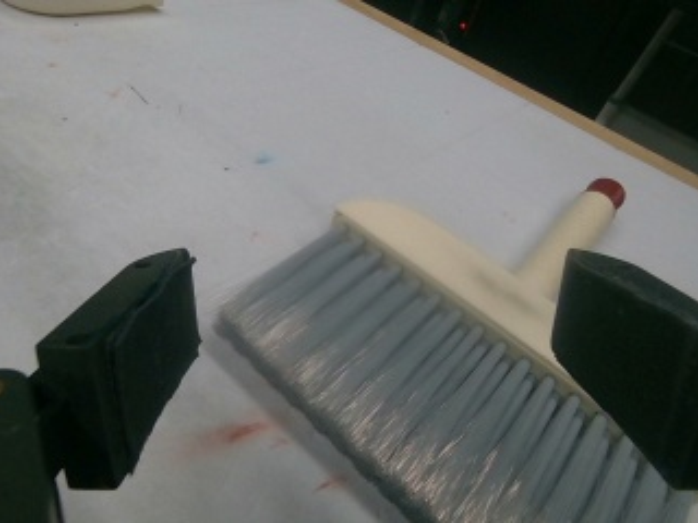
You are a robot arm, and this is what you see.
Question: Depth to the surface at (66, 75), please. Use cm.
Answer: 26.2 centimeters or so.

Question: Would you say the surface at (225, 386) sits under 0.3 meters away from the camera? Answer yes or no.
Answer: yes

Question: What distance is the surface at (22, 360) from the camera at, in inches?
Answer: Roughly 5.6 inches from the viewpoint.

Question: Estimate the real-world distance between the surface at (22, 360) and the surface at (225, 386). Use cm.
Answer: It comes to 6.2 centimeters.

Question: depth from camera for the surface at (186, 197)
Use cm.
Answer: 21.5 centimeters from the camera.

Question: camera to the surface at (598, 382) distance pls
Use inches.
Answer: Approximately 3.4 inches.

